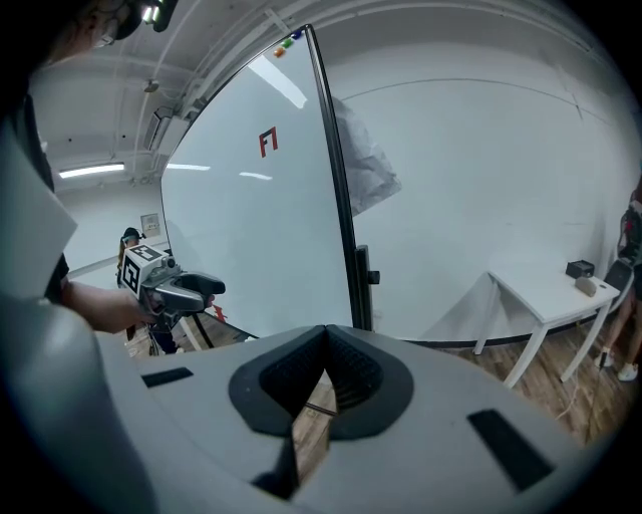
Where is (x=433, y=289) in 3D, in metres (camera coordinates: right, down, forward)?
(0.846, 0.278, 1.001)

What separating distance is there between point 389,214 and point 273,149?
93.5cm

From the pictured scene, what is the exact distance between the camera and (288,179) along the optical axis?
0.279m

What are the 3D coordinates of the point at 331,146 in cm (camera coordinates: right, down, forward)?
(1.3, -18.4, 22.7)

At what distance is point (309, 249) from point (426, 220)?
0.988m

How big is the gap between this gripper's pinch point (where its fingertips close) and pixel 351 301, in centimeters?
19.6

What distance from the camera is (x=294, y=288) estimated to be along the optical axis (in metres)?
0.345

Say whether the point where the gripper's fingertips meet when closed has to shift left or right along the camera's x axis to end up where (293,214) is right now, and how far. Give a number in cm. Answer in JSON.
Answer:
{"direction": "left", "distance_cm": 5.4}

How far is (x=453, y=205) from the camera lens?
814mm

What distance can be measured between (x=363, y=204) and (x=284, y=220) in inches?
6.40

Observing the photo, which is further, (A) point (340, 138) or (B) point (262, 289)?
(B) point (262, 289)

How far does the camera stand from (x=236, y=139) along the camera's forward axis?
1.012 feet

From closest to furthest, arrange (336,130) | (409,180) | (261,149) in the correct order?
(336,130), (261,149), (409,180)

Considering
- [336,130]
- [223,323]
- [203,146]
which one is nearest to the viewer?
[336,130]

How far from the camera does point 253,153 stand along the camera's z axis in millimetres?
297

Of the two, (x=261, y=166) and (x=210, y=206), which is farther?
(x=210, y=206)

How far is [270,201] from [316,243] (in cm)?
14.0

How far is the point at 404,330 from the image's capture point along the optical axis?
1.178m

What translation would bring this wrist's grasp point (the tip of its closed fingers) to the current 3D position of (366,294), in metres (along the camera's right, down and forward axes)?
(0.084, 0.021, 0.157)

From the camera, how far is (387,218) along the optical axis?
1022 millimetres

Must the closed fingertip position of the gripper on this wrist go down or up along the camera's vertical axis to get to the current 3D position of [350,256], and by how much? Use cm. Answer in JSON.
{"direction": "up", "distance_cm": 4.8}

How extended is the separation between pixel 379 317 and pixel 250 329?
1.106 m

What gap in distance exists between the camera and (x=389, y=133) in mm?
859

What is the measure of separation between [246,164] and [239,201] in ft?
0.313

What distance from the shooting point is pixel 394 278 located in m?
1.107

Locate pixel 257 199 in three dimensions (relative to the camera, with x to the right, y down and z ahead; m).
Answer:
(-0.155, -0.126, 0.324)

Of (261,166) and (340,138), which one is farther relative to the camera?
(261,166)
